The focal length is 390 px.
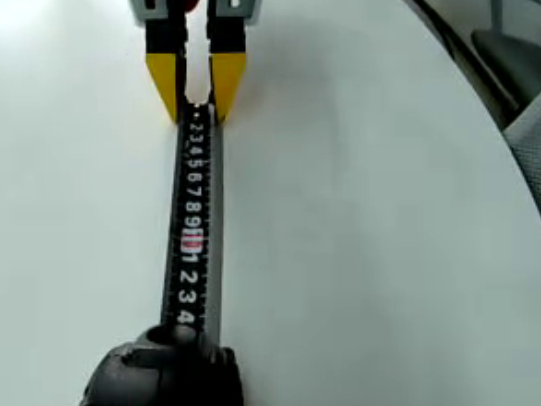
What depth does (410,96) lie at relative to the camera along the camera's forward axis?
0.299m

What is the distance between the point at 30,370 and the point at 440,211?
245 millimetres

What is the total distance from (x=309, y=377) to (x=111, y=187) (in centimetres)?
15.2

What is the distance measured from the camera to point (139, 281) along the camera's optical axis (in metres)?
0.183

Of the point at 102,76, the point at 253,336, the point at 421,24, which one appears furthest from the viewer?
the point at 421,24

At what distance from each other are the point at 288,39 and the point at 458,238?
8.69 inches

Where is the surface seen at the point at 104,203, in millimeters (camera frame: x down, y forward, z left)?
(0, 209, 94)

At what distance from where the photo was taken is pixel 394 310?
18.9 centimetres

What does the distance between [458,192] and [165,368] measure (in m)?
0.223

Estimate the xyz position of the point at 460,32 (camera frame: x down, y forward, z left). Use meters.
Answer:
(-1.021, 2.049, -1.234)

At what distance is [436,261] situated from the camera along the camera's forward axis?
0.688 feet

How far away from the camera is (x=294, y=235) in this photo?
0.685 ft

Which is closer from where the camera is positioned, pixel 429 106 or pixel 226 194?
pixel 226 194

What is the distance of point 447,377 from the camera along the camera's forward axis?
0.560ft

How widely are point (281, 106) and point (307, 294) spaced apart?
0.139 meters

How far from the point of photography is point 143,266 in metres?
0.188

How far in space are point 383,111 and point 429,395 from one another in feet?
0.641

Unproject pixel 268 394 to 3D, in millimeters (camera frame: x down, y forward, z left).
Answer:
(83, 159, -3)

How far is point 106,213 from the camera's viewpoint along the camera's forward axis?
0.205 meters

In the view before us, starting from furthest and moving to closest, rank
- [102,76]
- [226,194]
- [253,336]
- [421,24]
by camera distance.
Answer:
[421,24] > [102,76] > [226,194] > [253,336]

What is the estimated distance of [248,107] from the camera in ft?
0.878

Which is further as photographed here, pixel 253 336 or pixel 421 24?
pixel 421 24

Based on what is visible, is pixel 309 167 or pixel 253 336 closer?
pixel 253 336
